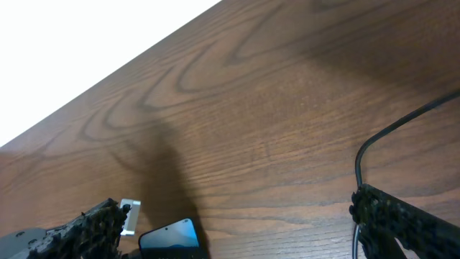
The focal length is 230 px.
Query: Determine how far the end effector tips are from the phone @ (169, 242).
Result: 26.6 centimeters.
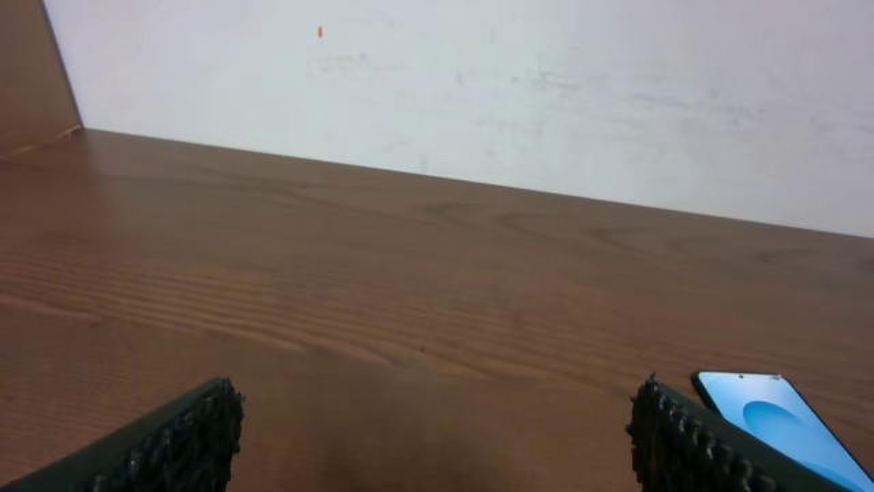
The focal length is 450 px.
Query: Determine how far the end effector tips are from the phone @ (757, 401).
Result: 32.8 centimeters.
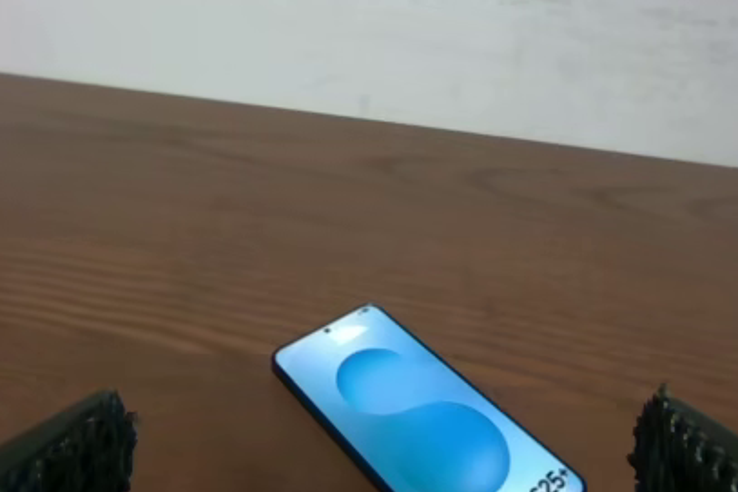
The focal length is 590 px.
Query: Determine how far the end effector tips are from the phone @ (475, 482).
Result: 19.2 centimeters.
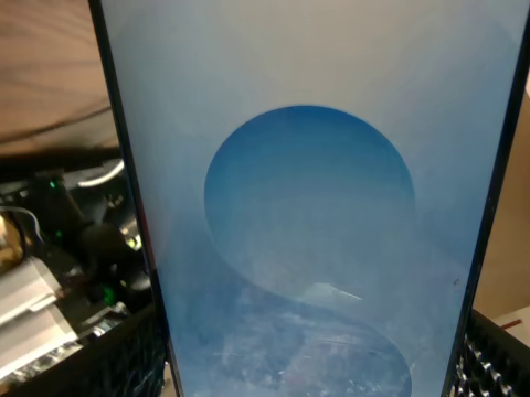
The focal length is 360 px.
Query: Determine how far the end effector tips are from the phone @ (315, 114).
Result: 5.7 centimeters.
